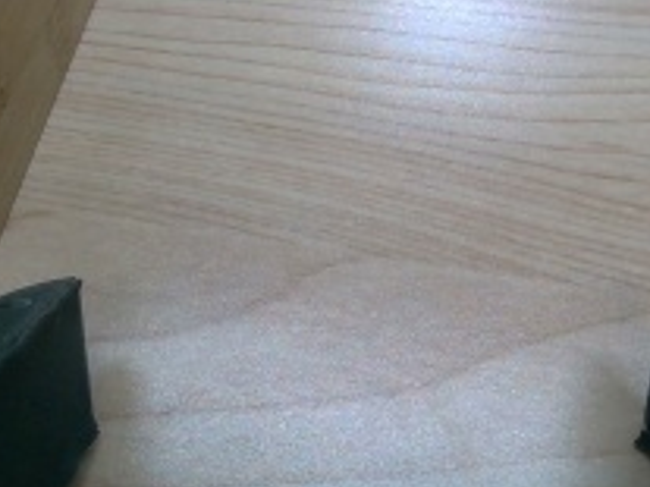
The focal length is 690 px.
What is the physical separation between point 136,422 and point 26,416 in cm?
2.9

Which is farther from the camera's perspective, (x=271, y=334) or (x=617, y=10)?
(x=617, y=10)

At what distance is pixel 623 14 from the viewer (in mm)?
144

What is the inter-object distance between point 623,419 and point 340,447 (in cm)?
4.2

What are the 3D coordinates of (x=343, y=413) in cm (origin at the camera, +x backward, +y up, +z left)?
(-10.0, -2.5, -0.3)

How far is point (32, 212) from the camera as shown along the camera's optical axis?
117 millimetres

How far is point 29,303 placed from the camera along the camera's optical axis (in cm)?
7.8

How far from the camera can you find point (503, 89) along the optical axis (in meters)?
0.133

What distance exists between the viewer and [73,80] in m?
0.133

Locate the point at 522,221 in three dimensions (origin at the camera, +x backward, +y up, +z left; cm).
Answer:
(-11.7, 0.4, -3.4)

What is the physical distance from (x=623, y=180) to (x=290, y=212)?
59 mm

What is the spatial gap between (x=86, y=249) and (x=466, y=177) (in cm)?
6.6

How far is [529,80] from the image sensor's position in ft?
0.439

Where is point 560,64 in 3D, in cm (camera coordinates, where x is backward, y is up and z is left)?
(-13.6, 3.5, -4.6)

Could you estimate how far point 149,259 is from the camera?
0.112 metres

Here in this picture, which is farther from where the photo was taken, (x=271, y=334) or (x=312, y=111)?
(x=312, y=111)

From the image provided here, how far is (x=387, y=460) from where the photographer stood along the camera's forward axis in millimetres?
96

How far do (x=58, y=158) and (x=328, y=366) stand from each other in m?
0.063

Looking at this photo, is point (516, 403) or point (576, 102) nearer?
point (516, 403)

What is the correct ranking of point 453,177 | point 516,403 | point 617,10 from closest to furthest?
point 516,403, point 453,177, point 617,10

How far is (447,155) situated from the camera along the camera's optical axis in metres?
0.124

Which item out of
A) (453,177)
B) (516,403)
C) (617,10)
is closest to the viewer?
(516,403)

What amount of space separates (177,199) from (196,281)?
0.017 meters
